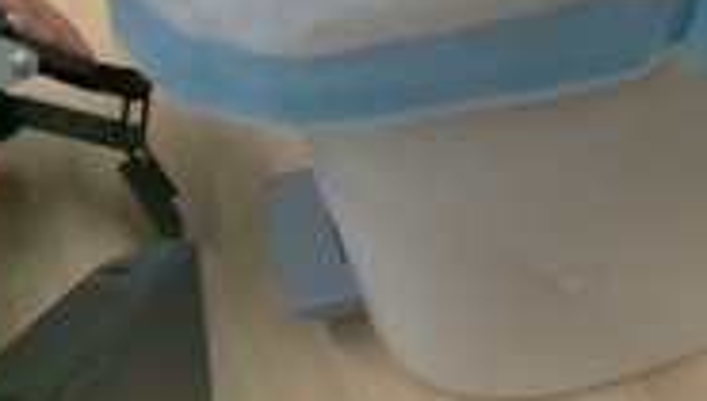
In this picture, how far from the camera is the spot at [47, 166]? Use millimeters. Roughly is fine. Just the number.
406
Range to the spot at [556, 383]? Use millimeters. Roughly is fine. Just the number.
287
How far does the camera sit from the spot at [170, 127]? Use millimeters. Roughly is fine. Just the number.
413
How much farther from the camera is the spot at [376, 154] than the spot at [556, 105]? Use millimeters. Roughly is fine. Just the number.
26
